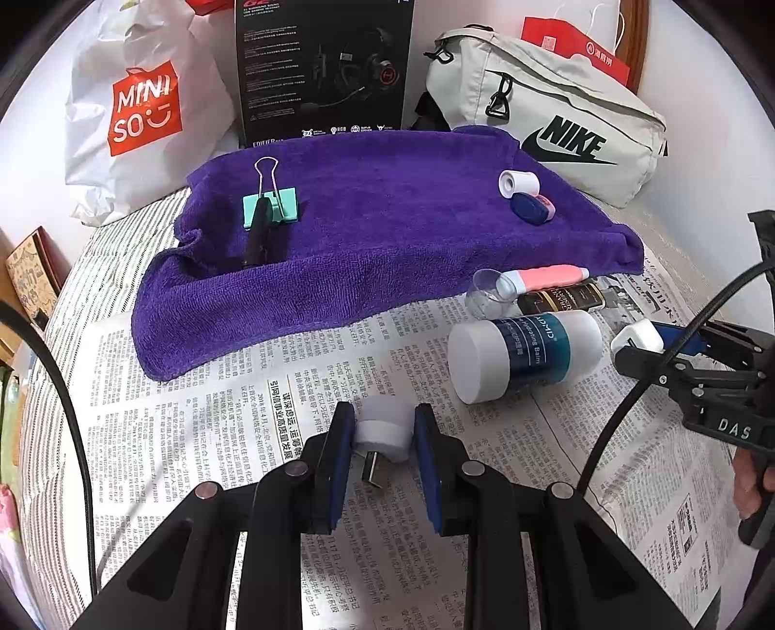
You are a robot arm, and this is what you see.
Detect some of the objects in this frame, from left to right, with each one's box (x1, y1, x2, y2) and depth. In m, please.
purple towel: [132, 126, 643, 380]; 0.209 m
teal binder clip: [243, 156, 297, 229]; 0.197 m
white plastic jar: [448, 311, 603, 404]; 0.111 m
clear plastic cup: [465, 269, 517, 320]; 0.166 m
white tape roll: [498, 170, 540, 199]; 0.243 m
dark blue eraser: [510, 192, 555, 226]; 0.214 m

